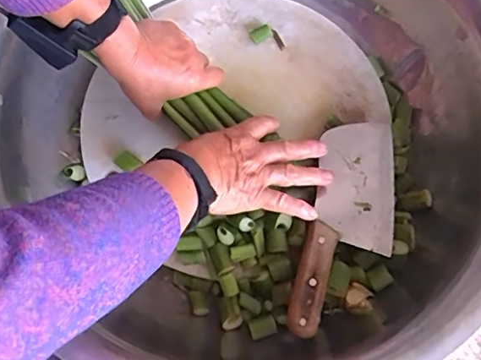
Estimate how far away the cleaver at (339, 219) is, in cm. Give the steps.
Endpoints: (352, 124), (312, 336)
Physical size ≈ 21.9 cm
Size in pixels = √((352 − 312)² + (336 − 124)²) = 216 px
Focal length ≈ 520 px
Distance from the camera = focal length × physical size / size in pixels = 520 × 21.9 / 216 = 52.7 cm
